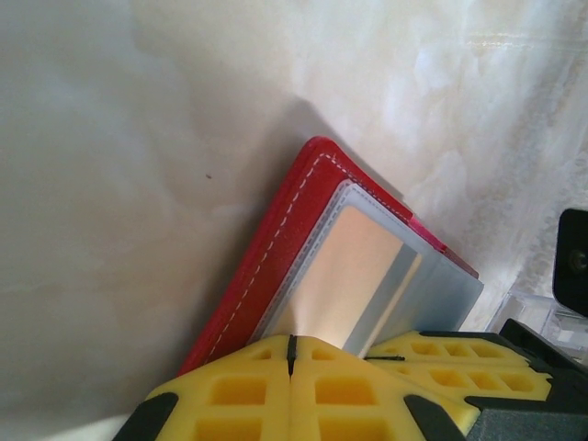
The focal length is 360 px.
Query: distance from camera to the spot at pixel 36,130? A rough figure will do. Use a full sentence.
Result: The spot at pixel 36,130 lies at roughly 2 inches from the camera.
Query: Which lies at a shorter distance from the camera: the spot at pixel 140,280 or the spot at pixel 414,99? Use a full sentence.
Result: Between the spot at pixel 140,280 and the spot at pixel 414,99, the lens is nearest to the spot at pixel 140,280.
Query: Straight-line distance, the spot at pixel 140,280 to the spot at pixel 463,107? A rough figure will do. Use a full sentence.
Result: The actual distance between the spot at pixel 140,280 and the spot at pixel 463,107 is close to 4 inches.
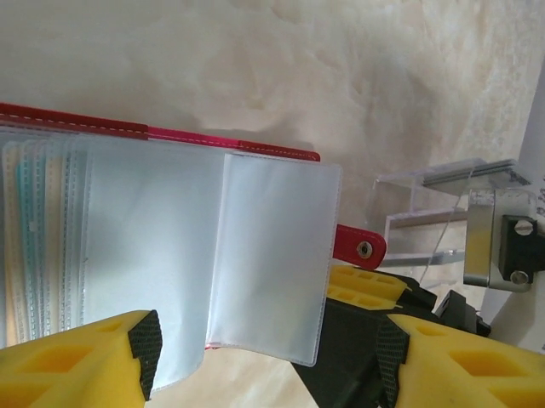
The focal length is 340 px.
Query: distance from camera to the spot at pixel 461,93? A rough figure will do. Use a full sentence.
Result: The spot at pixel 461,93 lies at roughly 13 inches from the camera.
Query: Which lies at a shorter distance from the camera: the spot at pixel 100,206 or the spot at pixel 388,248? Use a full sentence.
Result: Between the spot at pixel 100,206 and the spot at pixel 388,248, the lens is nearest to the spot at pixel 100,206.
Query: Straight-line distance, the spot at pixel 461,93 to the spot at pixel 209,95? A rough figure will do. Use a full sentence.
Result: The actual distance between the spot at pixel 461,93 and the spot at pixel 209,95 is close to 12 inches.
